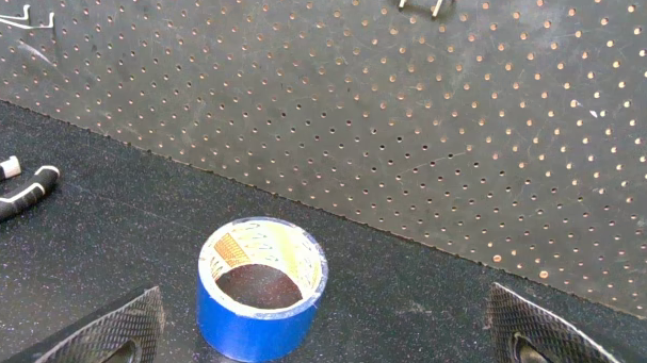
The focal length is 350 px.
1. does the camera sit more than 0.2 m from the tape roll at (261, 292)
Format: JSON
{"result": true}
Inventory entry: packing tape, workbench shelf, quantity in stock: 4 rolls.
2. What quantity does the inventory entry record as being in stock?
4 rolls
3. Estimate how far from the lens the spot at pixel (362, 169) is. In m, please. Format: JSON
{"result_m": 0.355}
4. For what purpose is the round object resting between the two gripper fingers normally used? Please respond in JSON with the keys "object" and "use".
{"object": "roll of tape", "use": "sticking, sealing or binding things together"}
5. how far is the tape roll at (261, 292) from the spot at pixel (362, 169) in real life
In m, please. Format: JSON
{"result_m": 0.154}
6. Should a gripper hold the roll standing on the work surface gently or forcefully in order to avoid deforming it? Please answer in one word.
Gently
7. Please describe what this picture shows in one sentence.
A roll of blue tape stands on a dark, speckled surface in front of a grey pegboard, with gripper fingers visible at the lower edge and part of a black, curved object with white bands at the left.
